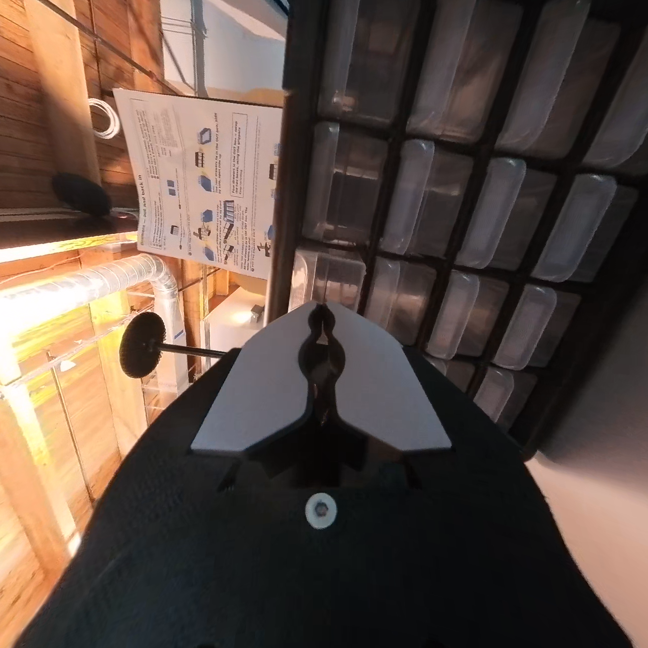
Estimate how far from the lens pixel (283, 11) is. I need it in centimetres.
12.7 centimetres
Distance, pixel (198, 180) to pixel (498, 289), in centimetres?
54.3 centimetres
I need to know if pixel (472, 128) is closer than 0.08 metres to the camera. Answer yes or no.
No
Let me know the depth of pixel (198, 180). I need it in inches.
20.1 inches
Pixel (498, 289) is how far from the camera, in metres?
0.170 metres
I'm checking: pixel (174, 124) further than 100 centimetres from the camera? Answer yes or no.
No
